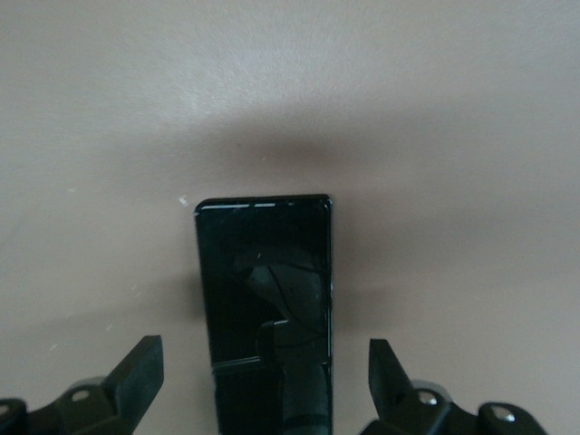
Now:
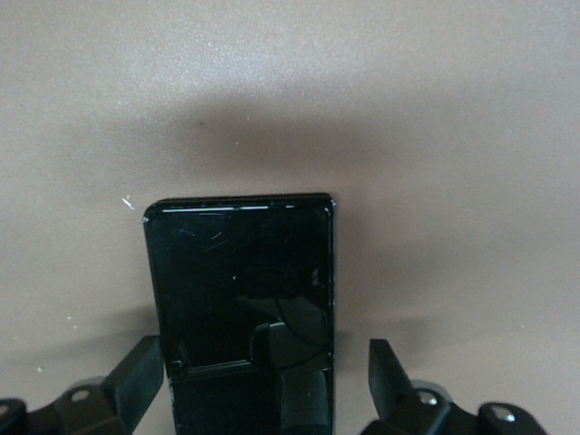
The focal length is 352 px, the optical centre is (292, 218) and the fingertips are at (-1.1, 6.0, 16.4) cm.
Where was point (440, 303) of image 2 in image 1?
[410, 275]
